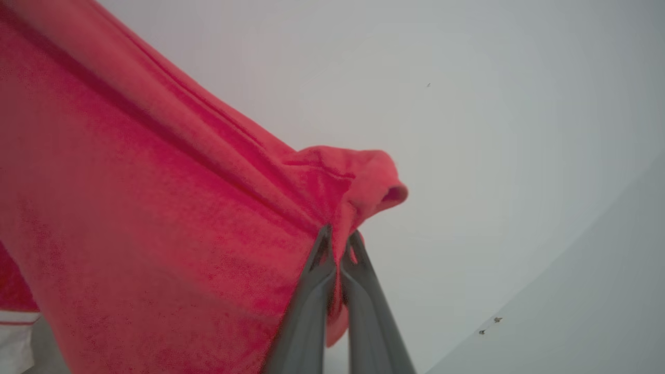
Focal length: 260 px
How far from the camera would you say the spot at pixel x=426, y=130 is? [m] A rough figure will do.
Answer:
0.39 meters.
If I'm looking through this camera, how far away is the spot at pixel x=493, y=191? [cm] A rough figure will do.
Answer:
41 centimeters.
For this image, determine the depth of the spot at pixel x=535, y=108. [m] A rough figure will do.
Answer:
0.38 meters.
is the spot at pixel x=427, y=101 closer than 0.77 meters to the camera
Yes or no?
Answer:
Yes.
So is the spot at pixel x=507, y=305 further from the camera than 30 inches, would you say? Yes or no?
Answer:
No.
